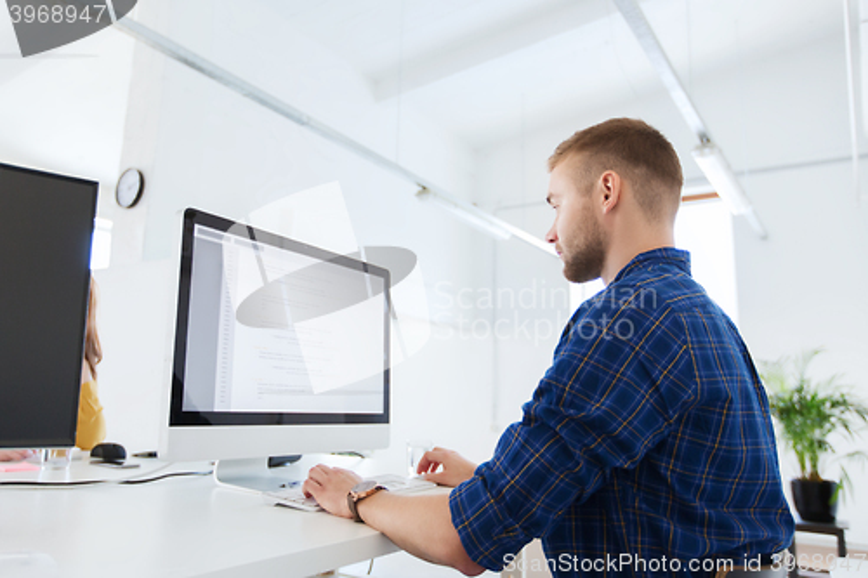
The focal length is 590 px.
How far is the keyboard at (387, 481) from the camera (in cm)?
93.3
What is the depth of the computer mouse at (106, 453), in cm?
135.6
